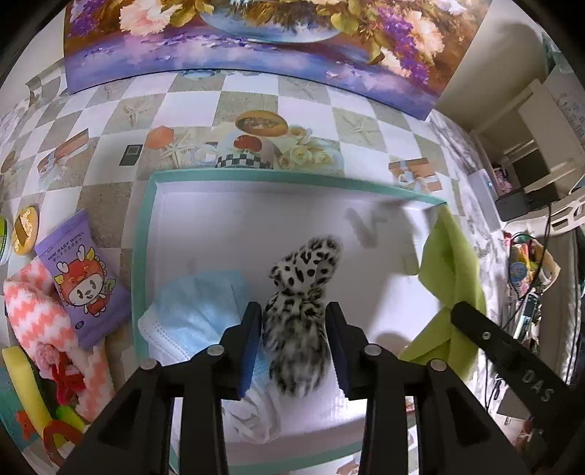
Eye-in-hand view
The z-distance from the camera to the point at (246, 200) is 0.176 meters.
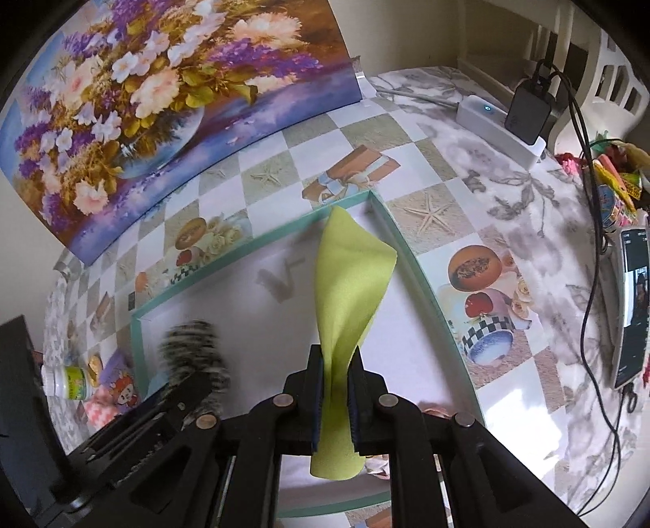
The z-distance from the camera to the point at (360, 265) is 0.130 meters.
